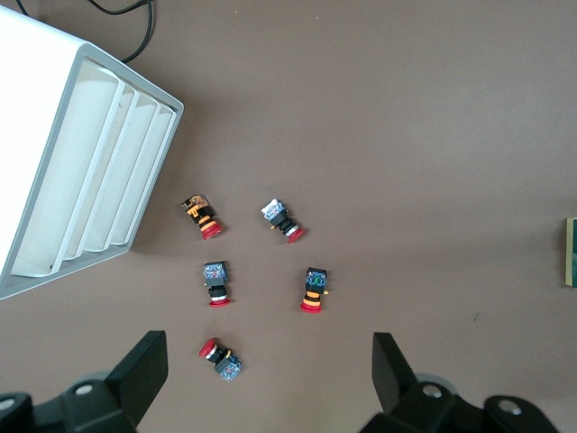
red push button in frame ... yes
